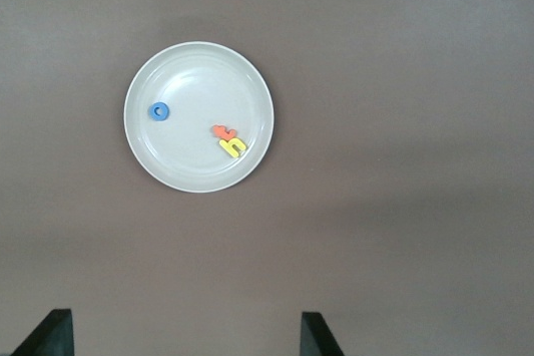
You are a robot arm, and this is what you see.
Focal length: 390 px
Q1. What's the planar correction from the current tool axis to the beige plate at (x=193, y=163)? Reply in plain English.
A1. It's 0.017 m left and 0.036 m up in the gripper's frame.

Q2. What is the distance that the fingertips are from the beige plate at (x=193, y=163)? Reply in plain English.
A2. 0.392 m from the fingertips.

